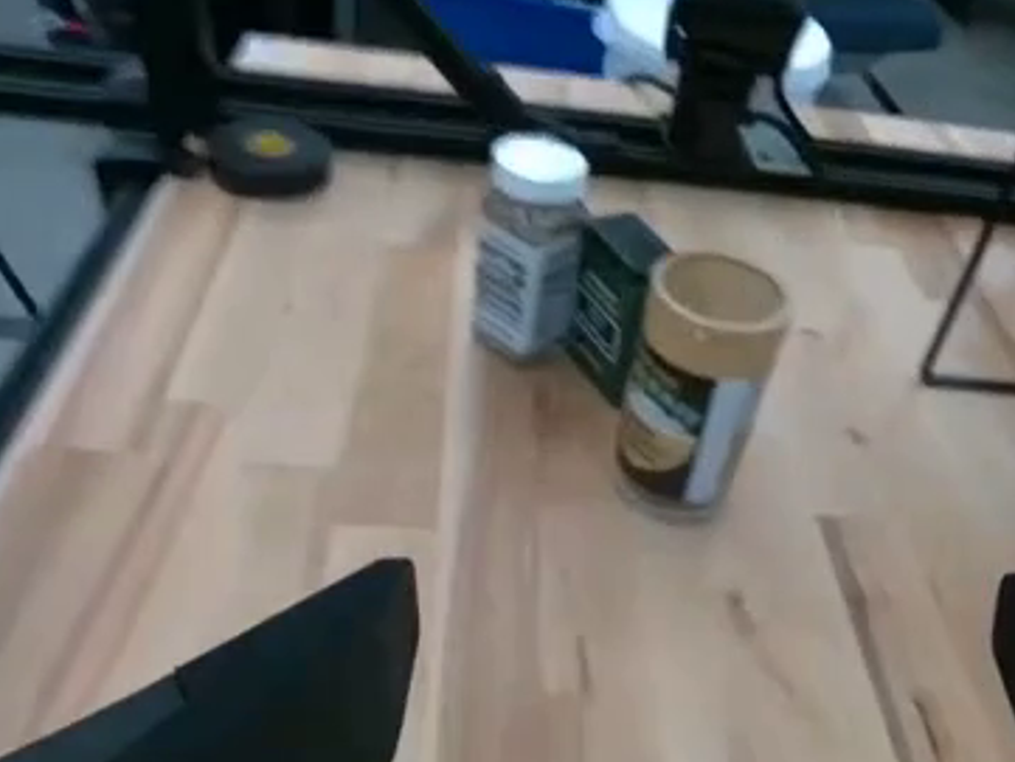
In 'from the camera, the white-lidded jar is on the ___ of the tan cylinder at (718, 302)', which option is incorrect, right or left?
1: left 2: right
2
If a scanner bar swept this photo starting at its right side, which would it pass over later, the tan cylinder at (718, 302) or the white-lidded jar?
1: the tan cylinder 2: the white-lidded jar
2
